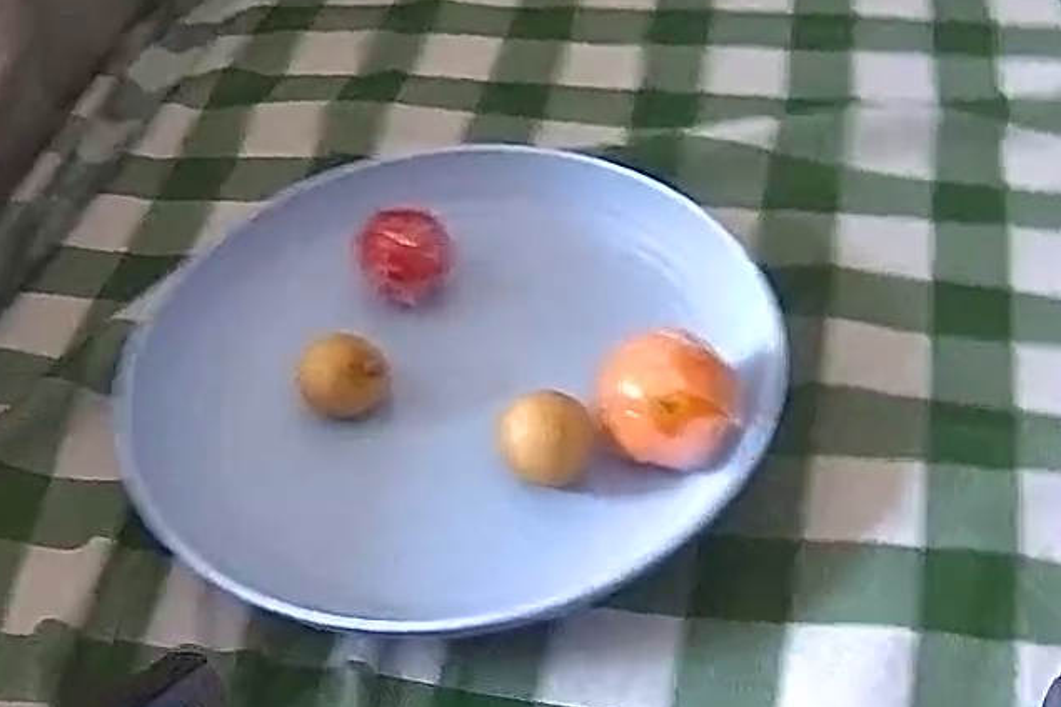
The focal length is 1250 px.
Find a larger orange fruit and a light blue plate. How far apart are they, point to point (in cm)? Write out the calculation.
Larger orange fruit: pixel (669, 396), depth: about 34.1 cm
Light blue plate: pixel (316, 546), depth: about 34.1 cm
Offset across the image: about 10.8 cm
Depth offset = 34.1 - 34.1 = 0.0 cm
Straight-line distance = sqrt(offset across the image^2 + depth offset^2) = sqrt(10.8^2 + 0.0^2) = 10.8 cm
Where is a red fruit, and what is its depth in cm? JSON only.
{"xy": [404, 252], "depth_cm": 40.0}
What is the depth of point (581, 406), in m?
0.353
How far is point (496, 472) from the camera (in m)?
0.358
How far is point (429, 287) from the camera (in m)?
0.410
